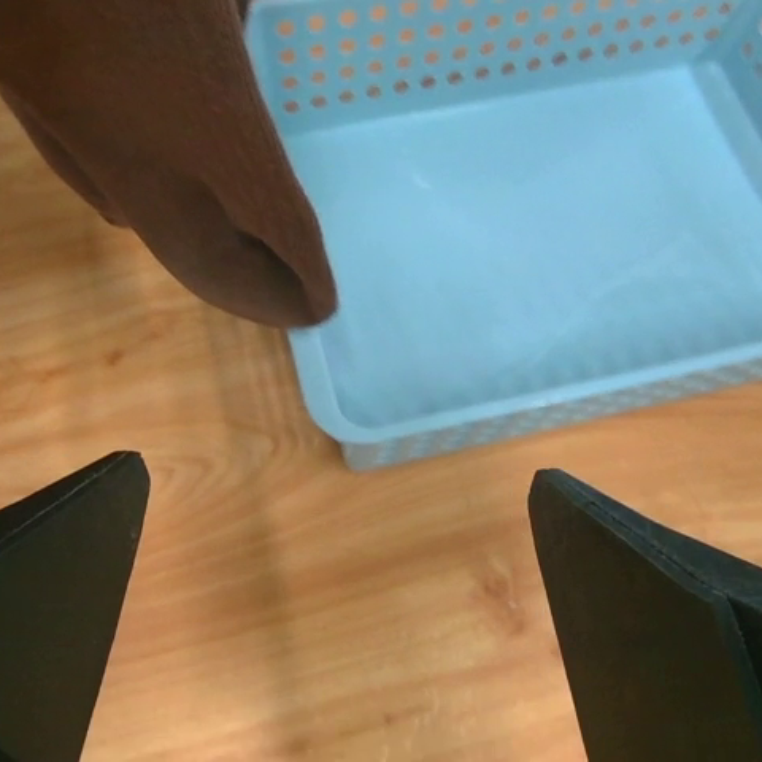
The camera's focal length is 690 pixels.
- Would a person carrying the basket seen at (627, 229) over to the brown sock seen at (118, 72) have to move it toward the right or the left side of the photo?
A) right
B) left
- B
- When the basket seen at (627, 229) is moved over to the brown sock seen at (118, 72), does it end up farther from the camera or closer to it?
A) closer
B) farther
- A
